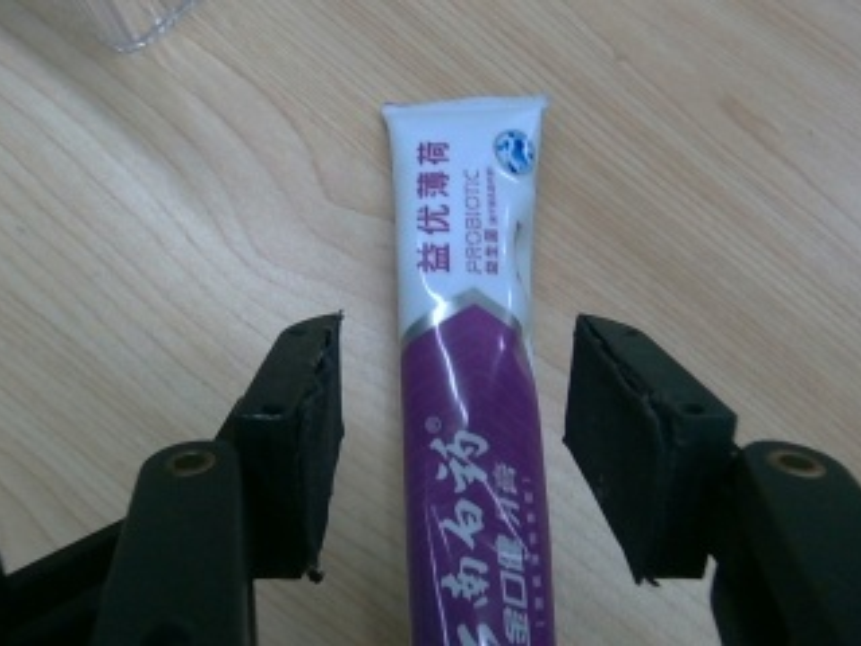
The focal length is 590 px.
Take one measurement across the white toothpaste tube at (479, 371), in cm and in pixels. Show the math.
Real size: about 3.0 cm
Edges: (401, 373), (530, 371)
Size in pixels = sqrt((530 - 401)^2 + (373 - 371)^2) = 129 px
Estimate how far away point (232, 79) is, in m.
0.170
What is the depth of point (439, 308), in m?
0.139
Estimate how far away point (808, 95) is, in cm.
18.7
